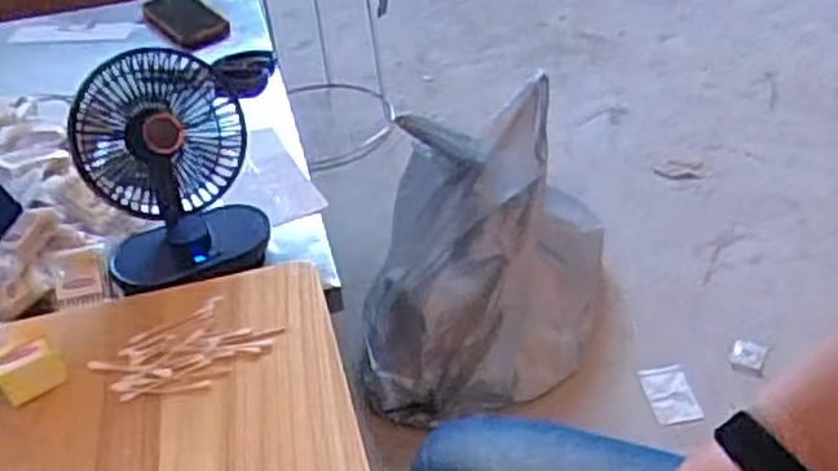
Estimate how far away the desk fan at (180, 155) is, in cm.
81.2
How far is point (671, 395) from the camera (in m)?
1.25
